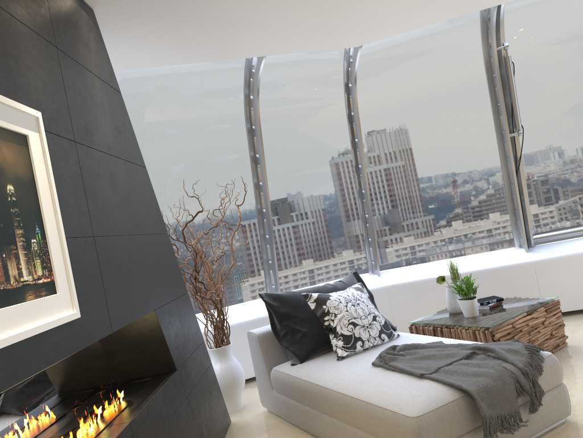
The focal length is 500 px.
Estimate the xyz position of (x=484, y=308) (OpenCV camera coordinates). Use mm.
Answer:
(1704, 791, 4452)

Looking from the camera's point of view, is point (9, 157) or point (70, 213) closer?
point (9, 157)

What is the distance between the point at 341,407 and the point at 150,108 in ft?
11.0

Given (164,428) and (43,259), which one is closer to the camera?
(43,259)

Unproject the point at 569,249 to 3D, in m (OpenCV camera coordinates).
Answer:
(2.91, 0.32, 5.29)

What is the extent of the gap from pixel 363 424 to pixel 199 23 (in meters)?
2.70

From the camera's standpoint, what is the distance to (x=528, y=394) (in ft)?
9.10

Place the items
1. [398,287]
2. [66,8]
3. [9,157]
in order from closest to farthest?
1. [9,157]
2. [66,8]
3. [398,287]

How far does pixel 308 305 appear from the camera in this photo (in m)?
4.05

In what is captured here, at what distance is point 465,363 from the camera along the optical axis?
2.94 meters

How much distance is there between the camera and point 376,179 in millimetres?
5870

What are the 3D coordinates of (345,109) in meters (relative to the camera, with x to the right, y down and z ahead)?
(0.61, -1.22, 5.67)

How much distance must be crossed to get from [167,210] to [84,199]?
3007mm

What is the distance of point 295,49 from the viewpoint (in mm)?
4178

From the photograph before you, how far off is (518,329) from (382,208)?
2.32 meters

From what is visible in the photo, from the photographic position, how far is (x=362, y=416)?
288 cm

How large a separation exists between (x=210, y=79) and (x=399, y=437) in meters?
3.68

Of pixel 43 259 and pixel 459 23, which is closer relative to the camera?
pixel 43 259

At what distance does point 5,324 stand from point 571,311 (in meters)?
5.50

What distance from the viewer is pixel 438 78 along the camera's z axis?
17.7 ft

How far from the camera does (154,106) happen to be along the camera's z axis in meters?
4.92

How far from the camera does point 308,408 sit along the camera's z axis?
3.50 meters

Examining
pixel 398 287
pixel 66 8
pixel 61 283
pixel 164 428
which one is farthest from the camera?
pixel 398 287
